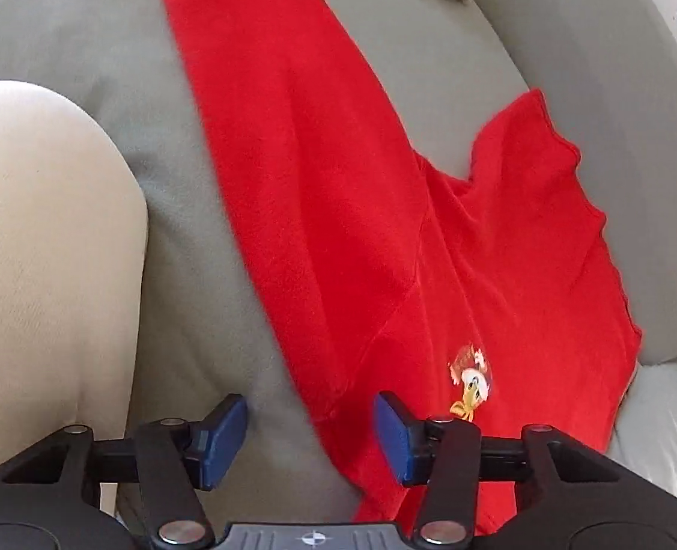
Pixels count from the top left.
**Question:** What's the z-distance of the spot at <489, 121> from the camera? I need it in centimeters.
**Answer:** 38.8

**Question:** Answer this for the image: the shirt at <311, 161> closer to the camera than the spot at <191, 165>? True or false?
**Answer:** false

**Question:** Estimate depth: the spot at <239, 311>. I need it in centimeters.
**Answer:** 15.9

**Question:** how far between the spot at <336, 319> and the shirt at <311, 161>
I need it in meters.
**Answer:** 0.069

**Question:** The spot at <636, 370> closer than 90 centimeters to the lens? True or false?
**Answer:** true

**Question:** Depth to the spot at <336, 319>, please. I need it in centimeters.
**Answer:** 17.5

